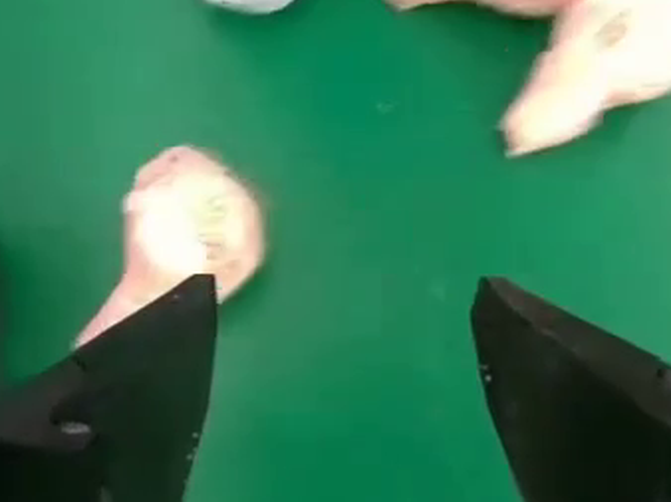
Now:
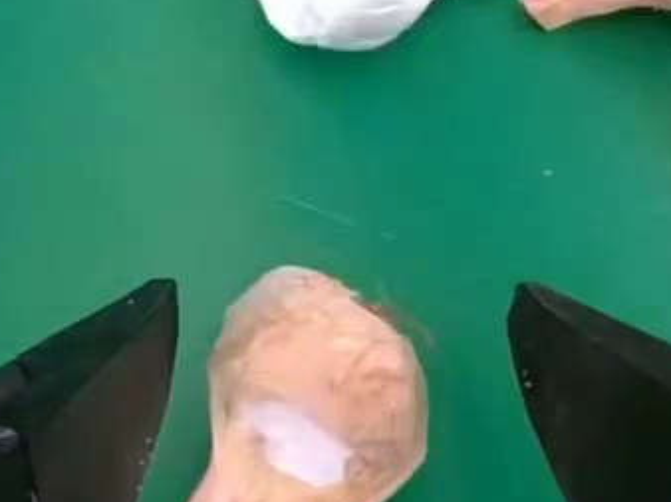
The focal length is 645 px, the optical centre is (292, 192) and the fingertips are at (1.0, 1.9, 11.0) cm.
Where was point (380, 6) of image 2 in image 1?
out of view
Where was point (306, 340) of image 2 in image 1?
[181, 187]
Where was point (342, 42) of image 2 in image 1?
[247, 7]
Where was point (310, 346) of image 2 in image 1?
[183, 188]
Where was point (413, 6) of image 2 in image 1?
out of view
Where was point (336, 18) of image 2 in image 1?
out of view
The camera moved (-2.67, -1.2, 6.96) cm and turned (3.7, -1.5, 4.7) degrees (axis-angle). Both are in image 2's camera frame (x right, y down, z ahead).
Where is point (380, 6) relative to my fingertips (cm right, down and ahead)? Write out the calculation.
Match in image 1: out of view, so can't triangulate
Depth ≈ 14.8 cm
Right of the camera = (x - centre x) * depth / focal length = (380 - 292) * 14.8 / 645 = 2.0 cm
Down from the camera = (y - centre y) * depth / focal length = (6 - 192) * 14.8 / 645 = -4.3 cm
From the fingertips = (right, down, depth) - fingertips = (2.0, -4.3, 14.8) - (1.0, 1.9, 11.0) = (1.0, -6.2, 3.8) cm
Would closing now pinch that exact spot? no
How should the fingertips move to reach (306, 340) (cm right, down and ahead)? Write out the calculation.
Match in image 1: (181, 187)
Lens distortion: small
Without the rotation = (181, 187) rotated by (-3.7, 1.5, -4.7) degrees = (200, 237)
Shift in x = 200 - 306 = -106 px
Pixels from centre = 200 - 292 = -92 px
Depth = (focal length * move right - pixels from centre * move ahead) / shift = (645 * (-2.67) - (-92) * 6.96) / (-106) = (-1722.15 - (-640.32)) / (-106) = -1081.83 / (-106) = 10.2 cm
Right of the camera = (x - centre x) * depth / focal length = (306 - 292) * 10.2 / 645 = 0.2 cm
Down from the camera = (y - centre y) * depth / focal length = (340 - 192) * 10.2 / 645 = 2.3 cm
From the fingertips = (right, down, depth) - fingertips = (0.2, 2.3, 10.2) - (1.0, 1.9, 11.0) = (-0.8, 0.4, -0.8) cm
Would closing now pinch that exact spot? yes
